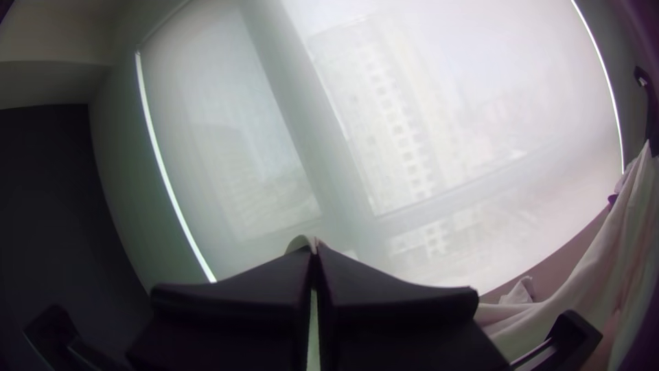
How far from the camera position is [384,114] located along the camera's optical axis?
0.593 meters

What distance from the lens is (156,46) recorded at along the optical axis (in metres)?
0.670

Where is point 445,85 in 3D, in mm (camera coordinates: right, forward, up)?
(372, 540, 293)

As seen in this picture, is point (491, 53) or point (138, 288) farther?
point (138, 288)

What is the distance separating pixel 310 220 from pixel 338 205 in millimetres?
92

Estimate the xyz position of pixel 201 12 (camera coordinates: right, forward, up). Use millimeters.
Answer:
(-402, 604, 640)

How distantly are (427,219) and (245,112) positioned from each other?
0.621 meters

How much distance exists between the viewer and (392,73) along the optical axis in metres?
0.562

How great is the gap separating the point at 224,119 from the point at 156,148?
0.339 m

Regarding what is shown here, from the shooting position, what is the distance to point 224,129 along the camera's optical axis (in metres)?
0.679

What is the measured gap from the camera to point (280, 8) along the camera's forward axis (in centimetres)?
56.4

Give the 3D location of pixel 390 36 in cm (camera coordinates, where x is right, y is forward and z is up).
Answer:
(21.6, 53.5, 43.1)

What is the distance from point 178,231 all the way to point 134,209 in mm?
298

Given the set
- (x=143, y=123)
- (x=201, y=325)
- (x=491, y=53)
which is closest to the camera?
(x=201, y=325)

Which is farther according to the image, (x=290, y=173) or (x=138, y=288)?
(x=138, y=288)

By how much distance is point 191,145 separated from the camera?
71.5cm

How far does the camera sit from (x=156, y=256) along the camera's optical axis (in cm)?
86.8

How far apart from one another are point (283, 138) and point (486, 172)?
613 millimetres

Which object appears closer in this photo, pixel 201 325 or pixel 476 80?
pixel 201 325

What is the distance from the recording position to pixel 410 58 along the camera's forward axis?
21.33 inches

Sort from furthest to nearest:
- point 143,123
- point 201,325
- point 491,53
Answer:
point 143,123 → point 491,53 → point 201,325

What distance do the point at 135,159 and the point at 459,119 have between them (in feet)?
3.895

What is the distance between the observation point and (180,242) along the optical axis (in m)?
0.807
